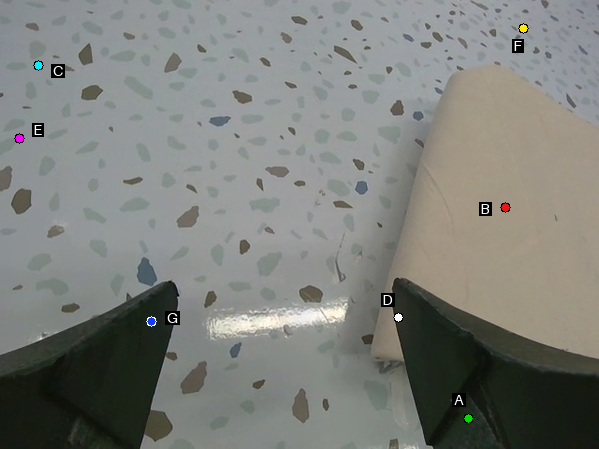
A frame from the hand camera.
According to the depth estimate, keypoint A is 85 millimetres from the camera.
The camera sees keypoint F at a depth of 559 millimetres.
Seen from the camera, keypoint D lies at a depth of 142 millimetres.
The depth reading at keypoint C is 310 millimetres.
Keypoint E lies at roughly 278 millimetres from the camera.
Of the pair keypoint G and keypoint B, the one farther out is keypoint B.
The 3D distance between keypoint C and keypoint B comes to 408 millimetres.
